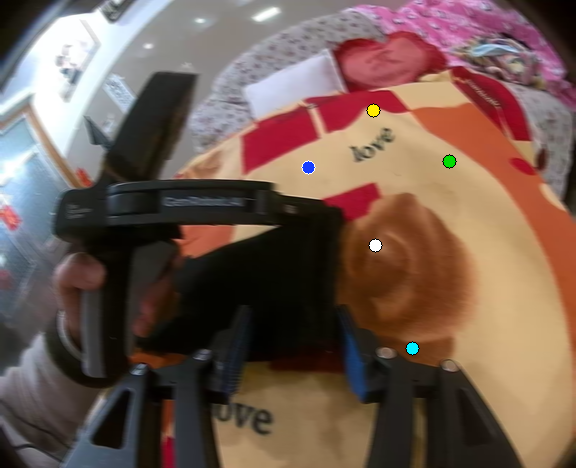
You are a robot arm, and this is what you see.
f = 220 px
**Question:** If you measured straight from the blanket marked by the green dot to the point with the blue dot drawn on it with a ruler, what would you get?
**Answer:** Roughly 0.161 meters.

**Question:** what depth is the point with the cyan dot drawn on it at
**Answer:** Roughly 0.095 meters.

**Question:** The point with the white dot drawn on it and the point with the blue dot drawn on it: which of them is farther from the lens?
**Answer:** The point with the blue dot drawn on it.

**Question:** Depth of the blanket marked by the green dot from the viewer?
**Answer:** Roughly 0.125 meters.

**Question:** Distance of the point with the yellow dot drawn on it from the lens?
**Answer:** Roughly 0.203 meters.

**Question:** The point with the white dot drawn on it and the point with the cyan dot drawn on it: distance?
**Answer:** Roughly 0.078 meters.

